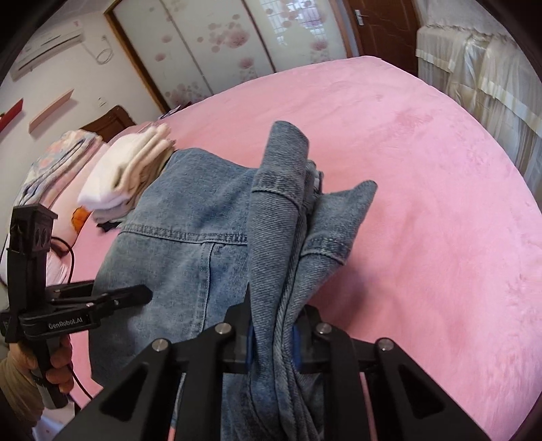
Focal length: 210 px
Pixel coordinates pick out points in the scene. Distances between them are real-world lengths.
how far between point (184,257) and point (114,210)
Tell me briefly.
Point (184,257) and point (114,210) are 0.453 metres apart.
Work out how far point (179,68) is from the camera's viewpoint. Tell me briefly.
The z-distance from the camera to point (179,68) is 1.469 metres.
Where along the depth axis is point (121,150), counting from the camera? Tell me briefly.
Point (121,150) is at a depth of 0.489 metres.
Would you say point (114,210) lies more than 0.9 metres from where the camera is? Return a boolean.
False
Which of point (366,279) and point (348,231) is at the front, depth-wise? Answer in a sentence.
The nearer to the camera, of point (366,279) and point (348,231), is point (348,231).
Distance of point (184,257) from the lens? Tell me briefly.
Looking through the camera, point (184,257) is about 0.182 metres away.
